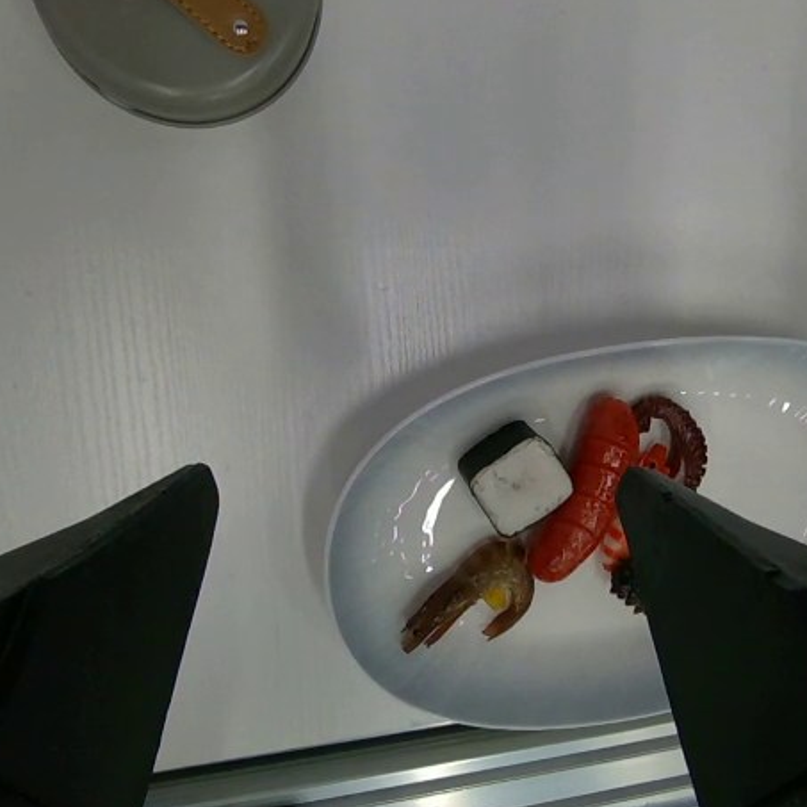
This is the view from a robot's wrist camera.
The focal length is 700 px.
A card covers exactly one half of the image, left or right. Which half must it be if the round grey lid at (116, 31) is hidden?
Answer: Left
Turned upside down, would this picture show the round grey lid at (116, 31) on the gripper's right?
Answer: Yes
